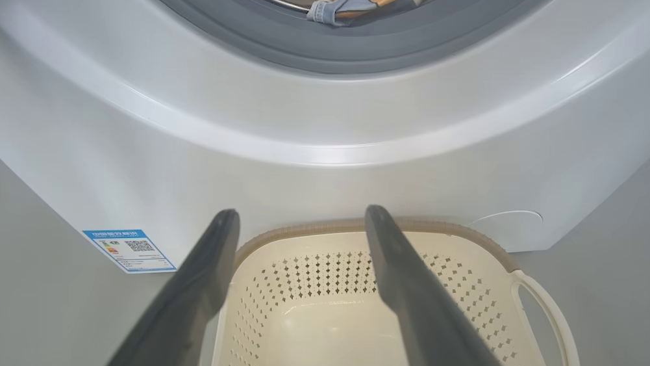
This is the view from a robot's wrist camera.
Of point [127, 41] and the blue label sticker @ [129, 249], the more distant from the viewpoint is the blue label sticker @ [129, 249].
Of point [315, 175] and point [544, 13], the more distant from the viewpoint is point [315, 175].
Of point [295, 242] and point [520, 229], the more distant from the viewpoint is point [520, 229].
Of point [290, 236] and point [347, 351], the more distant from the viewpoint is point [347, 351].
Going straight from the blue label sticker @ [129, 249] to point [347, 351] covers 10.9 inches.
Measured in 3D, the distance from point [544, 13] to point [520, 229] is 10.6 inches.
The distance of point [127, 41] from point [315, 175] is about 6.7 inches.
